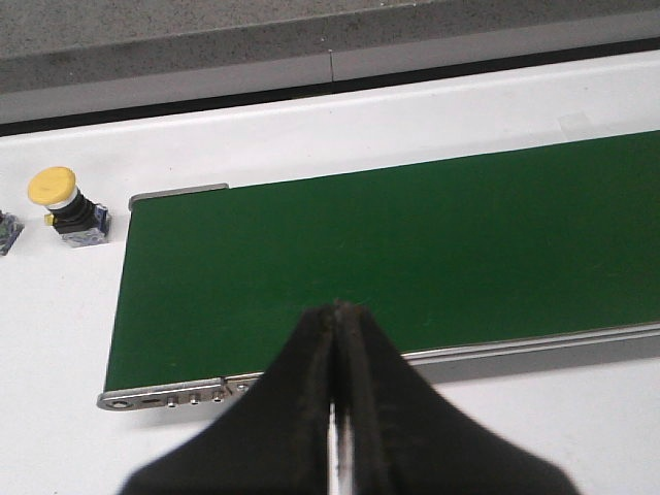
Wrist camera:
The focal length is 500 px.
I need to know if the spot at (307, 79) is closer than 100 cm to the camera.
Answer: Yep.
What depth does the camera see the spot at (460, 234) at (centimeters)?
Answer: About 35.5 cm.
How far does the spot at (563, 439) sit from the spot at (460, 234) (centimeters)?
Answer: About 15.2 cm.
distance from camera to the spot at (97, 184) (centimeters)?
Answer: About 50.0 cm.
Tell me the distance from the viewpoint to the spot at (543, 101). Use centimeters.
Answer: About 51.0 cm.
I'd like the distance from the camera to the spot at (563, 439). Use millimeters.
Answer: About 340 mm.
